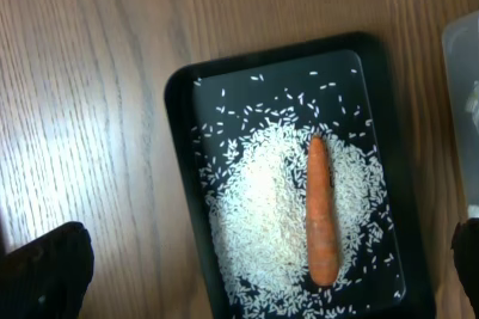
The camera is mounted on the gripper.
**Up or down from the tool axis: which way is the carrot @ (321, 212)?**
Shift down.

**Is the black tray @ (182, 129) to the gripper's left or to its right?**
Left, I think.

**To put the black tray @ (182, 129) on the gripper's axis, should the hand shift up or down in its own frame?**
Move the gripper down.

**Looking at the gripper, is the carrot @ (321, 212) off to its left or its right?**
Right for the carrot @ (321, 212).

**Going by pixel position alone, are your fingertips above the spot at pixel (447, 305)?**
Yes.

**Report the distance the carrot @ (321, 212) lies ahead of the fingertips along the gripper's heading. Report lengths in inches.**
Around 7.8 inches to go.

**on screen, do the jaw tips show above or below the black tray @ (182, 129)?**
The jaw tips appear below the black tray @ (182, 129) in the 2D image.

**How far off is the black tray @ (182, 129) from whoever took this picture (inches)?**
Roughly 13.6 inches.

